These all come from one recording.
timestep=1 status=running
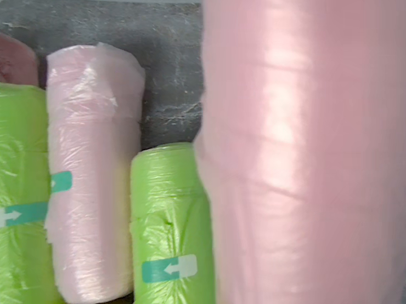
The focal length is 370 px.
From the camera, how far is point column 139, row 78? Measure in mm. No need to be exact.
256 mm

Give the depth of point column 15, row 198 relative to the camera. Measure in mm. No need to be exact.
251 mm

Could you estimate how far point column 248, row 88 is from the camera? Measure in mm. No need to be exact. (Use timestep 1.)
59 mm

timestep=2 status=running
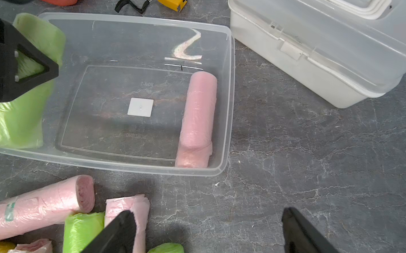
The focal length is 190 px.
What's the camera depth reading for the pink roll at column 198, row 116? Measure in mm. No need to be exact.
284 mm

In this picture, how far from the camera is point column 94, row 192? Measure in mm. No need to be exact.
301 mm

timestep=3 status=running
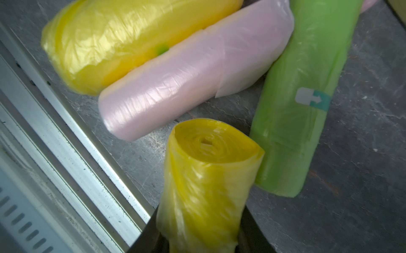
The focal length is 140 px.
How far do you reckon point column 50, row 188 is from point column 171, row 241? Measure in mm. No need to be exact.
170 mm

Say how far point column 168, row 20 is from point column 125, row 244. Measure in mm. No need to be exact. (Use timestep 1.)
148 mm

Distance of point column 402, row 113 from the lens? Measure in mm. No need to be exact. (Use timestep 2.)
324 mm

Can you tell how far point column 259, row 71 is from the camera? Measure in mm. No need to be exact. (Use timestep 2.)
354 mm

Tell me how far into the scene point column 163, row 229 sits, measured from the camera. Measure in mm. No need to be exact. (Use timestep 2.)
286 mm

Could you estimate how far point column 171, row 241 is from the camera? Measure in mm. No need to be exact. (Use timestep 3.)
59 mm

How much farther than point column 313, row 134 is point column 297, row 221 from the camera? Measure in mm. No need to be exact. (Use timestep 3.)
53 mm

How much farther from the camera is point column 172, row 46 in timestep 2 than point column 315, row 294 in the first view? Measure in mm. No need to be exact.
259 mm

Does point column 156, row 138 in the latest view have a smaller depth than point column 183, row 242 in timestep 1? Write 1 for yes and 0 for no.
1

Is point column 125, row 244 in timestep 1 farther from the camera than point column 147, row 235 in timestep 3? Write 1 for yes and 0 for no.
1

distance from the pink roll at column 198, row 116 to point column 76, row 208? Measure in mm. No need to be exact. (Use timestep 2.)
195 mm

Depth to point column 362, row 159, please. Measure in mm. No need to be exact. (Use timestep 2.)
305 mm

